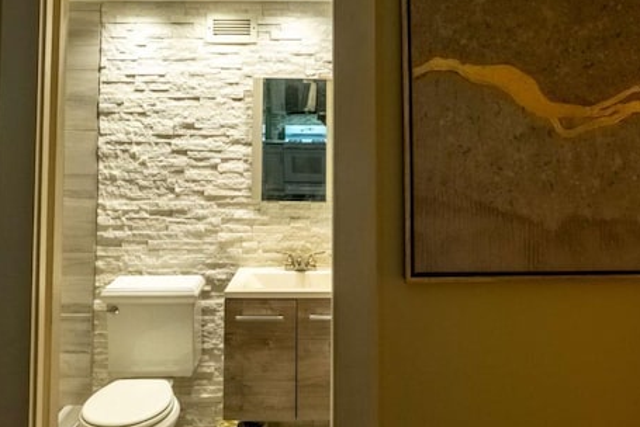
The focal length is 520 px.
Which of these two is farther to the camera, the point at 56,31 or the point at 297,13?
the point at 297,13

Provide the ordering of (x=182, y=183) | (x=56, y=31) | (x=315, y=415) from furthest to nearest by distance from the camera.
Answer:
1. (x=182, y=183)
2. (x=315, y=415)
3. (x=56, y=31)

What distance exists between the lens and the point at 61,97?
1.39 metres

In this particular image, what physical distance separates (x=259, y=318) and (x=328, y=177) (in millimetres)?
928

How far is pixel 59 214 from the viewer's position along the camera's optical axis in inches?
54.4

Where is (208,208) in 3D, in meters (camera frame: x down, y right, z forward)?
(-0.03, -0.63, 2.91)

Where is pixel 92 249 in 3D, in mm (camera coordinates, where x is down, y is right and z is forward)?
(200, -1268, 2831)

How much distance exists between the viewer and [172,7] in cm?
290

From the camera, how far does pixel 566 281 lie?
1.40 meters

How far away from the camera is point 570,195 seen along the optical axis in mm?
1380

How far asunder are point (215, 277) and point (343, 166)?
69.4 inches

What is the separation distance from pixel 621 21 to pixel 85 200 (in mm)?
2503

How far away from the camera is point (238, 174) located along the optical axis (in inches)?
115

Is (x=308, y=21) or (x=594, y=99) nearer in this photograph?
(x=594, y=99)

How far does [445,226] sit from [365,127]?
325 millimetres

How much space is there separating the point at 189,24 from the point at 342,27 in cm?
183

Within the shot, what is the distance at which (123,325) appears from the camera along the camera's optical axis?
2577 mm

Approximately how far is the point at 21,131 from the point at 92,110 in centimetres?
167

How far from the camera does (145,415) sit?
214cm

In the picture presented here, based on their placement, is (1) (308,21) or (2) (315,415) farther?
(1) (308,21)

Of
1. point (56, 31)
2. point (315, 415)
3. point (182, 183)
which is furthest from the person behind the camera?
point (182, 183)

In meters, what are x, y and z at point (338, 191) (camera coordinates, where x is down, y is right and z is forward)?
(-0.05, 0.04, 1.33)

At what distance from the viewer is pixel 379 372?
1.35 m
